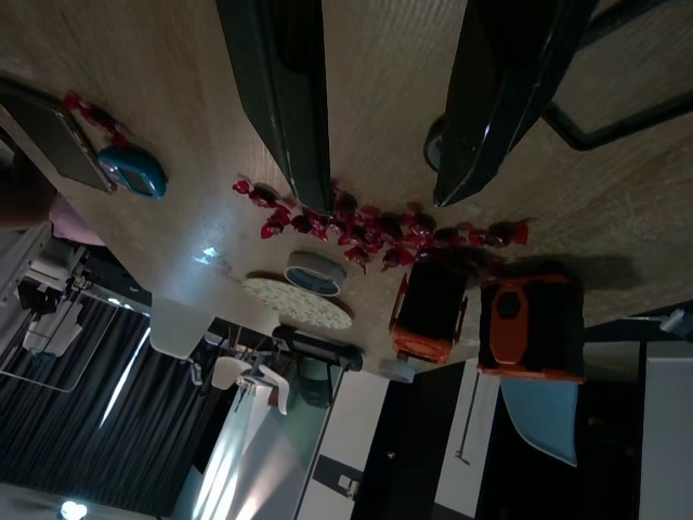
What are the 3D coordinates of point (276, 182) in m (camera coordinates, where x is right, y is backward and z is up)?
(-0.065, -0.397, 0.077)

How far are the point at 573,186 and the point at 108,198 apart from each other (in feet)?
1.80

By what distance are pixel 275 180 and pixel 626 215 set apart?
0.28m

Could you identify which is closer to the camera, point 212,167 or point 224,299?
point 212,167

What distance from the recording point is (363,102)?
274mm

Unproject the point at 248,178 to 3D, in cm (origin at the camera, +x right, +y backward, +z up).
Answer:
(-9.3, -40.7, 8.3)

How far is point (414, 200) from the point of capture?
1.168 feet

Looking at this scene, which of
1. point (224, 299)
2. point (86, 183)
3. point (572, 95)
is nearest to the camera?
point (572, 95)

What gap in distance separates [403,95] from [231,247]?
15.64 inches

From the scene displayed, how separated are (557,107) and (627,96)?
3.2 cm

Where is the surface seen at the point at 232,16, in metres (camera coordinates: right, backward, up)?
(-0.016, -0.061, 0.035)

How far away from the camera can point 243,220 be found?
19.52 inches

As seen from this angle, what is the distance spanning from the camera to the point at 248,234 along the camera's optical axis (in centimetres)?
52.9

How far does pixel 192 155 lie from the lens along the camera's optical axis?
0.40 metres

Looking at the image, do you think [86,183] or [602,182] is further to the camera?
[86,183]

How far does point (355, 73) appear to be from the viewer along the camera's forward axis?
254 mm

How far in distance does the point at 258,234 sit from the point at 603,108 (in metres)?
0.38

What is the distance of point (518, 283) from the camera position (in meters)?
0.38

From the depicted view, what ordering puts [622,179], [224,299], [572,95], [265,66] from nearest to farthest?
[265,66] → [572,95] → [622,179] → [224,299]

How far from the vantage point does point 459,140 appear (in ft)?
0.30

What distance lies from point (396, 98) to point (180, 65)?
154 mm

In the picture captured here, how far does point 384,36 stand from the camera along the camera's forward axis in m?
0.23
